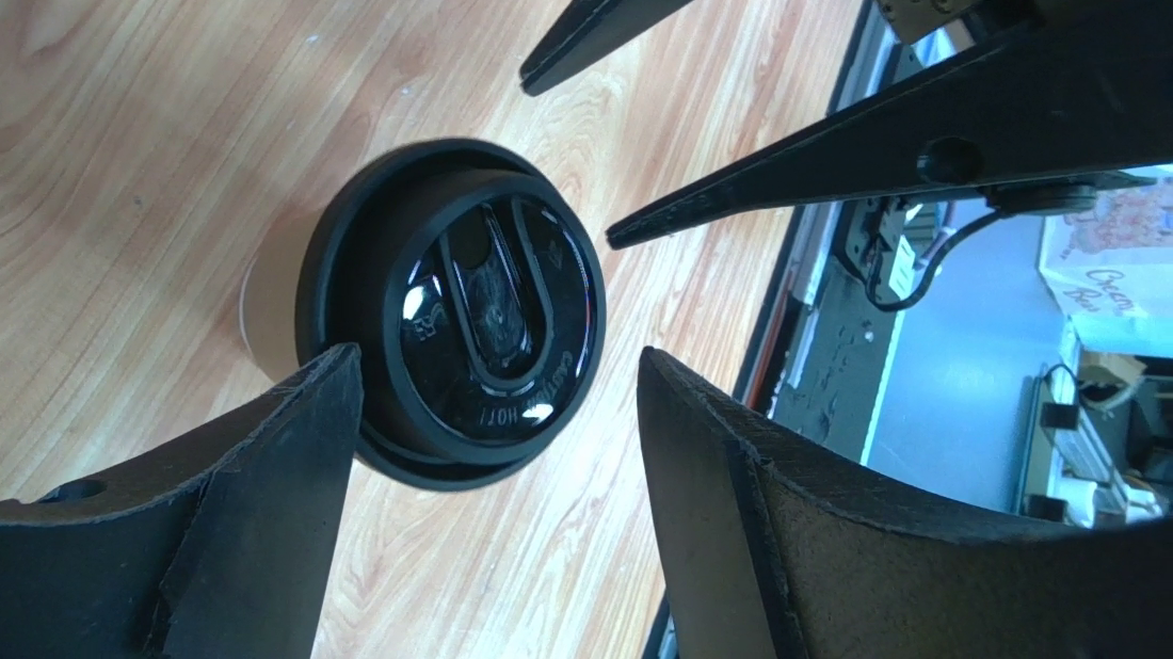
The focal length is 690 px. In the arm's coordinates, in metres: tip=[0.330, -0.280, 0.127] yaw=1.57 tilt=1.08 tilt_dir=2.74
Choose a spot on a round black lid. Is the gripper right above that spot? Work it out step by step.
Round black lid: at (450, 271)
Going straight down, the gripper lands at: (463, 366)
Gap right in the image ≈ -0.004 m
Gap up in the image ≈ 0.022 m
Image right, in the arm's axes = (cos(yaw), sin(yaw)) = (cos(1.57), sin(1.57)) = (0.001, 1.000)
Image up, in the arm's axes = (-sin(yaw), cos(yaw)) = (-1.000, 0.001)
Move = gap right * image right + gap up * image up = -0.004 * (0.001, 1.000) + 0.022 * (-1.000, 0.001) = (-0.022, -0.004) m
New position = tip + move = (0.330, -0.280) + (-0.022, -0.004) = (0.308, -0.284) m
Distance to move = sqrt((-0.022)^2 + (-0.004)^2) = 0.022 m
Lined up (within 0.02 m)? 0.022 >= 0.02, so no
